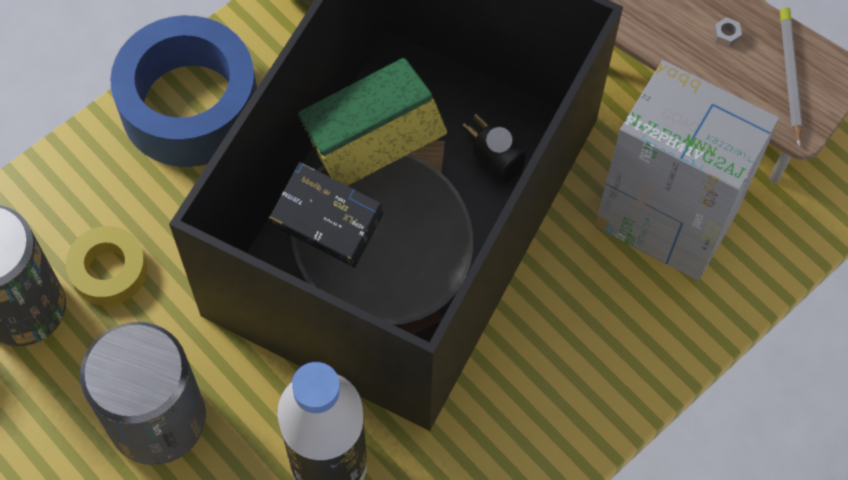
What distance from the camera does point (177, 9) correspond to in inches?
94.19

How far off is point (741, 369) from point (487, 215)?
41.16 inches

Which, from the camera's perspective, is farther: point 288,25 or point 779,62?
point 288,25

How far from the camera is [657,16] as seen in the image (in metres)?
1.210

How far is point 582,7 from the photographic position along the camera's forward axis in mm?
1109

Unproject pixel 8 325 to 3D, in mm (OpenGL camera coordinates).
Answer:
(-306, -63, -1117)

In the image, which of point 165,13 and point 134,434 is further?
point 165,13

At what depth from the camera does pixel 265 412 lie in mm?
1142

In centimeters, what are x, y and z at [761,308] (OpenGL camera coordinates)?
(26.3, -5.3, -118.1)

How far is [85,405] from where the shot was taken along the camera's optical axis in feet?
3.750

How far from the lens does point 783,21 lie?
47.31 inches

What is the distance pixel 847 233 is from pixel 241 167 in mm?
486

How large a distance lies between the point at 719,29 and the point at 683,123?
0.538 ft

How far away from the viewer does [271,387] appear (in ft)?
3.774

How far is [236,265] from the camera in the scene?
1.024 metres

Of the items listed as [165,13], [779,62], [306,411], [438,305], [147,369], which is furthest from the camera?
[165,13]

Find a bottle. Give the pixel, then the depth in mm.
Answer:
(323,426), 983 mm

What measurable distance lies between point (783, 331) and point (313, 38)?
125.3 centimetres
